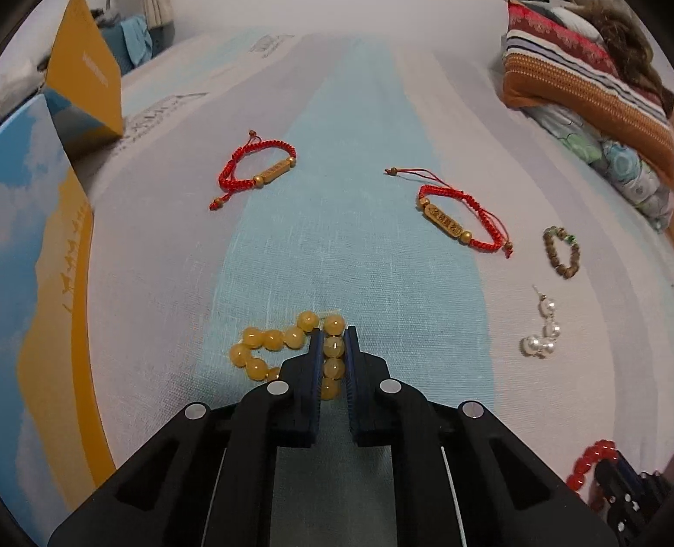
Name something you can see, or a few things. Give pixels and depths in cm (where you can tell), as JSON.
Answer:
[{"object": "bed sheet", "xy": [335, 250], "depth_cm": 14.6}, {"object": "yellow bead bracelet", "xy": [265, 349]}, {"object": "larger blue-and-orange panel", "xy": [36, 271]}]

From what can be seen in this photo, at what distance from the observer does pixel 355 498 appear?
8.0cm

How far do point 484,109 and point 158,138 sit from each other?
0.601 metres

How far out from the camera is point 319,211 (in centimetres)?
16.3

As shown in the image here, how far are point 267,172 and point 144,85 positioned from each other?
602mm

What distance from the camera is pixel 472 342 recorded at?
0.122 m

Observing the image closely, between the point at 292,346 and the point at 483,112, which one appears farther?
the point at 483,112

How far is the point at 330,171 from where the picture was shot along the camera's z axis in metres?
0.191

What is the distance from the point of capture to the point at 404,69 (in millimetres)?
504

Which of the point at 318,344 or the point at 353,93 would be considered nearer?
the point at 318,344

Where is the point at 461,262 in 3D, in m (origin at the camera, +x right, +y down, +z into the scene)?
(0.076, -0.007, 0.150)

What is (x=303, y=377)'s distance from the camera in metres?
0.085

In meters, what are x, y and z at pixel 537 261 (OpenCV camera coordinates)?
(0.155, -0.010, 0.163)

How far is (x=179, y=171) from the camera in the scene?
0.590 feet

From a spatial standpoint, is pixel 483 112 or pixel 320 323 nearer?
pixel 320 323

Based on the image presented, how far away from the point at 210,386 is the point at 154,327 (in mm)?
44

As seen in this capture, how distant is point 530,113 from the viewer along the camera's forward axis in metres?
0.522

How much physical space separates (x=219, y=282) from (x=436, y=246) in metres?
0.126
